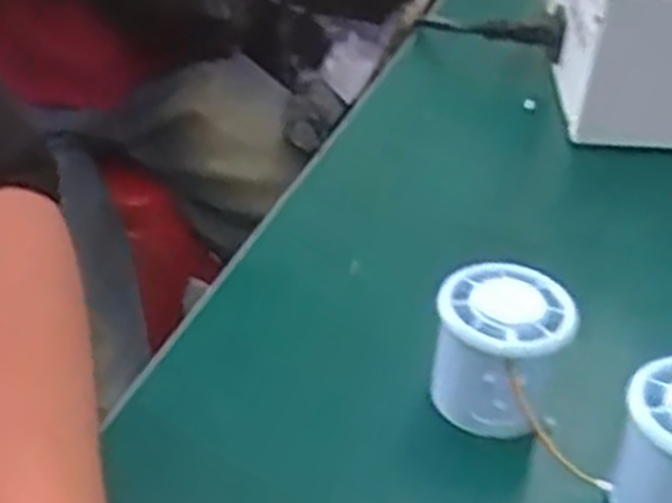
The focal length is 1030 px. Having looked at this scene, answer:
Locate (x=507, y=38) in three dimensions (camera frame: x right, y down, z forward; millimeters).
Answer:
(115, -144, 709)

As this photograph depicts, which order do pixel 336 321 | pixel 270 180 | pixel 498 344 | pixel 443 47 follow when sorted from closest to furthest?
1. pixel 498 344
2. pixel 336 321
3. pixel 443 47
4. pixel 270 180

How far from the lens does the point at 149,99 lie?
1.031 meters

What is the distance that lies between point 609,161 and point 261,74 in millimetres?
533

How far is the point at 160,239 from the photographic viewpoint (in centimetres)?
102.8

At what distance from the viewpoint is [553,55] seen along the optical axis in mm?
691

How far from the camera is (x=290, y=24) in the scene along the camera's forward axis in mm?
1165

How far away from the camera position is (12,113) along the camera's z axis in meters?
0.380

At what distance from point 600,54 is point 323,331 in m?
0.283

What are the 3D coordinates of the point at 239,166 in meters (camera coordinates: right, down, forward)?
(-0.094, -0.084, 1.005)

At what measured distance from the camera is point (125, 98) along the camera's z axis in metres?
1.035

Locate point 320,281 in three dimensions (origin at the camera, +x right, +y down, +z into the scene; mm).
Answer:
(-9, 16, 549)

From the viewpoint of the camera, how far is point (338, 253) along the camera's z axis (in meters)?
0.569

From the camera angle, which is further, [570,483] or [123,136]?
[123,136]

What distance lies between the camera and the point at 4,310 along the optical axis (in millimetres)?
334

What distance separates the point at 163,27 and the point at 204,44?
0.056m

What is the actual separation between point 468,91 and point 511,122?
0.164ft

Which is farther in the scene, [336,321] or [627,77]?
[627,77]

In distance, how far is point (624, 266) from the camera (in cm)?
58.0

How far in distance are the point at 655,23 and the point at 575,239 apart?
0.466 ft

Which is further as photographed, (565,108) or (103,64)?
(103,64)

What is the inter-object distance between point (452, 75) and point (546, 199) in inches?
6.05

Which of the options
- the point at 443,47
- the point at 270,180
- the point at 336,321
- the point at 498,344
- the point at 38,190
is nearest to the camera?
the point at 38,190
